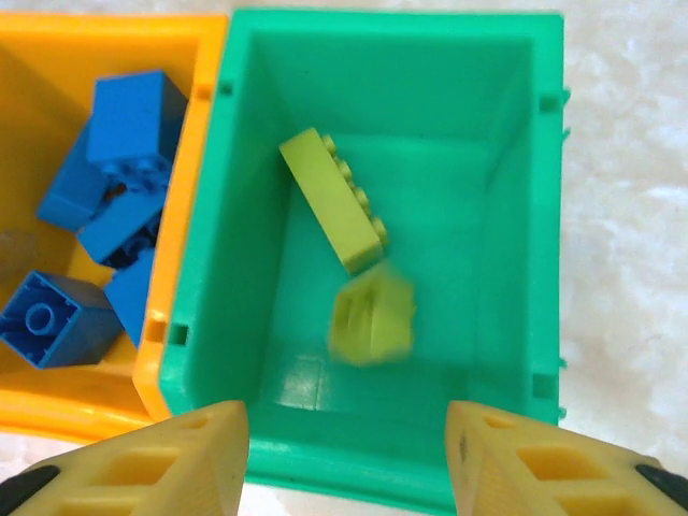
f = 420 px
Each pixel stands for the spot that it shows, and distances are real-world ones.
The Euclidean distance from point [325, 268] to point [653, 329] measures 15.4 cm.
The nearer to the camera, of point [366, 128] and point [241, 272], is point [241, 272].
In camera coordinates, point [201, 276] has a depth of 13.9 cm.
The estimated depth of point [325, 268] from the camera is 21.3 cm.
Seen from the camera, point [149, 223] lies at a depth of 20.5 cm.
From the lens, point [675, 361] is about 18.6 cm away.
